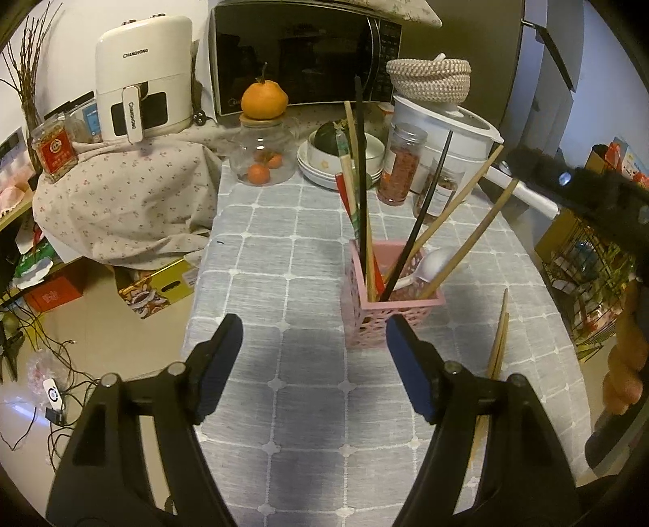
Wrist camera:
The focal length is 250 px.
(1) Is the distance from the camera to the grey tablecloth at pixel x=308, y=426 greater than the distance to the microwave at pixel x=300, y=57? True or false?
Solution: False.
